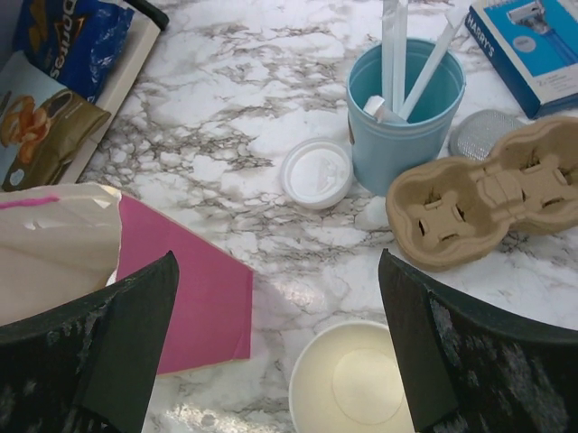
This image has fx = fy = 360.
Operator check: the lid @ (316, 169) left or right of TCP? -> Right
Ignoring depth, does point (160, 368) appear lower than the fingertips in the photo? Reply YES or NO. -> YES
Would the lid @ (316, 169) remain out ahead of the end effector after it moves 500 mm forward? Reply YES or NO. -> NO
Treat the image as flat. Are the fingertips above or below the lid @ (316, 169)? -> Below
